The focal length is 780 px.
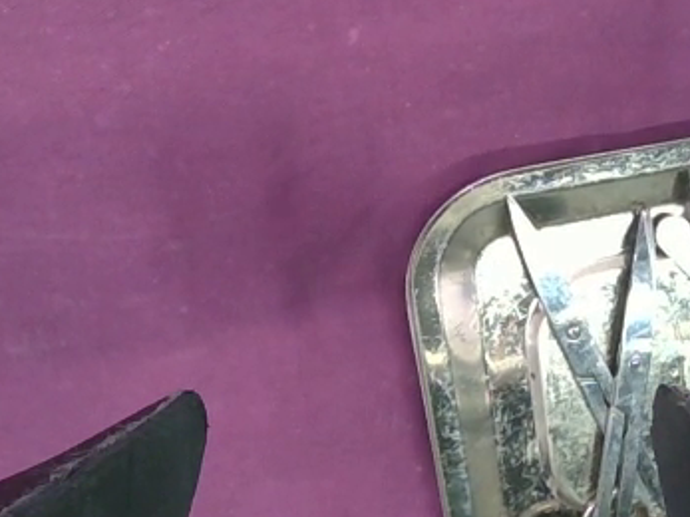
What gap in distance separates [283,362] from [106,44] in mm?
98

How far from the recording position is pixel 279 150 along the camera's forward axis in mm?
217

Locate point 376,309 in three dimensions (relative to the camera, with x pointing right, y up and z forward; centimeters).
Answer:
(1.0, -1.5, 23.1)

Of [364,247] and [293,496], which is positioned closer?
[364,247]

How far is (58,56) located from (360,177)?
3.22 inches

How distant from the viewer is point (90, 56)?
0.209 m

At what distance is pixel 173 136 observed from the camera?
215 mm

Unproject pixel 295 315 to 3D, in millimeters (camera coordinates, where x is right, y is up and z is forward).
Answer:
(-14, -16, 230)

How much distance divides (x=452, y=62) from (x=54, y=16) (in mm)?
101

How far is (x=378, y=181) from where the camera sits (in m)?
0.221

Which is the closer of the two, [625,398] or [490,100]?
[490,100]

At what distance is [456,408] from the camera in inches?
9.37

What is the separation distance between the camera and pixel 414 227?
225 millimetres

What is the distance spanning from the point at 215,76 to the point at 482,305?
0.098 meters

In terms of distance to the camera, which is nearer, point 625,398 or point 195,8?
point 195,8

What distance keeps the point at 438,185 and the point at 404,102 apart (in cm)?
2.5

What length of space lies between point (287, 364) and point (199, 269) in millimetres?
38

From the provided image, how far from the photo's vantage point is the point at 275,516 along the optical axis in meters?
0.247

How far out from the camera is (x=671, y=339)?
0.778ft

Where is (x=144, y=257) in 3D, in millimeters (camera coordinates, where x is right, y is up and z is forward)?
(-54, 0, 224)

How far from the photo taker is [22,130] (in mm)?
214
